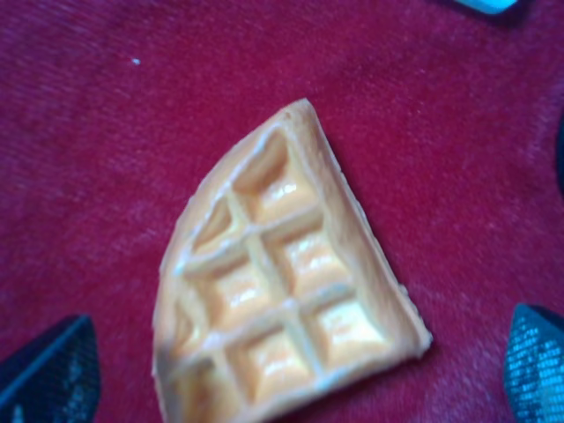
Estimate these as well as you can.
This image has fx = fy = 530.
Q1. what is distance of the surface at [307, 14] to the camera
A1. About 17 cm.

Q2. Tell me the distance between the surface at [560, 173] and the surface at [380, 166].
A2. About 5 cm.

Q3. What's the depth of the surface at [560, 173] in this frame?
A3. About 17 cm.

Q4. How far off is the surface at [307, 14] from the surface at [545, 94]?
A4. About 8 cm.

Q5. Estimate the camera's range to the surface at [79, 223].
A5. About 18 cm.

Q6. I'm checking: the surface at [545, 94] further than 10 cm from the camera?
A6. Yes.

